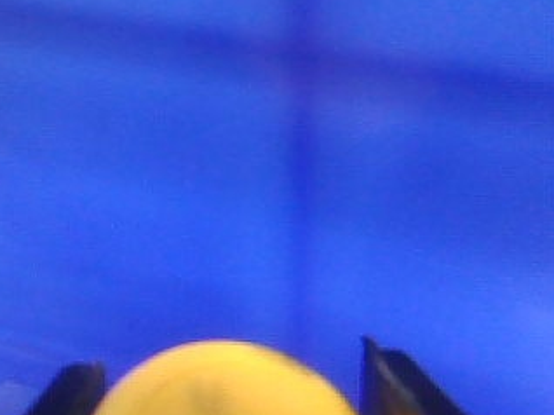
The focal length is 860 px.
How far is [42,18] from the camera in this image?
4.18 inches

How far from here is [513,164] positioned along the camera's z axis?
0.355ft

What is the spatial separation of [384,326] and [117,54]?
0.071 meters

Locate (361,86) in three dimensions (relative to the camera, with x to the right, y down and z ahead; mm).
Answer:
(10, -14, 103)

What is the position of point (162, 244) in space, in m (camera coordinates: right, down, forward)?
(-0.020, 0.007, 0.148)

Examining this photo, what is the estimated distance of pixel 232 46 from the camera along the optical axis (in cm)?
10.2

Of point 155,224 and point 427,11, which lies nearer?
point 427,11

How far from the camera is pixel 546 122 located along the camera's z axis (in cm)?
10.1

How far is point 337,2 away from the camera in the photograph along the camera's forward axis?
3.66 inches

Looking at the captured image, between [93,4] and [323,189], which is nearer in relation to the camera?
[93,4]

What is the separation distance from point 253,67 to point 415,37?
0.068 feet

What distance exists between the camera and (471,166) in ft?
0.362

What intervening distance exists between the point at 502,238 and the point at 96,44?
61 mm

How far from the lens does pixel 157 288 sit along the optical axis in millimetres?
164

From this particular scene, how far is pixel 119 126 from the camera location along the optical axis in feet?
0.399

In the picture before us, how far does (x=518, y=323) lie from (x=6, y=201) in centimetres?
8.9

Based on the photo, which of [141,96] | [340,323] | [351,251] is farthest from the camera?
[340,323]

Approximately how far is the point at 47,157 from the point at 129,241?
2.4cm

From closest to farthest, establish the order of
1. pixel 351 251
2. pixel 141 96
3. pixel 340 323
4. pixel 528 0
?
1. pixel 528 0
2. pixel 141 96
3. pixel 351 251
4. pixel 340 323

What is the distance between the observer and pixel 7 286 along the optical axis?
0.597 ft

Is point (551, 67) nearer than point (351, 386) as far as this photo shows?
Yes

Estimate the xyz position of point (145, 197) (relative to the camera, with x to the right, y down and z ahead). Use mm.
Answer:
(-21, -2, 137)

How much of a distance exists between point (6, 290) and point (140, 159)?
73 millimetres
